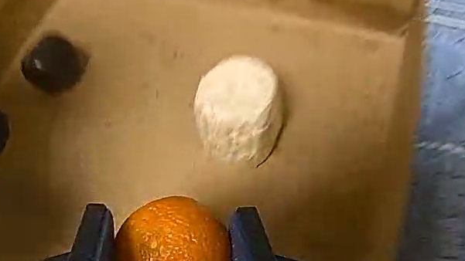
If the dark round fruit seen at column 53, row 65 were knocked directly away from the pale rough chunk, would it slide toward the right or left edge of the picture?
Left
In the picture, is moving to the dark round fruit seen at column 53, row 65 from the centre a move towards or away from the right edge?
Away from
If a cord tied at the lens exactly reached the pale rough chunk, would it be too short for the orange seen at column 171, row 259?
No
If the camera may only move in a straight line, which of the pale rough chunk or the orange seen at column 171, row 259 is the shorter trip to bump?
The orange
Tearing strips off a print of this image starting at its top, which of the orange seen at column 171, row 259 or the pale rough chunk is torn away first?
The pale rough chunk
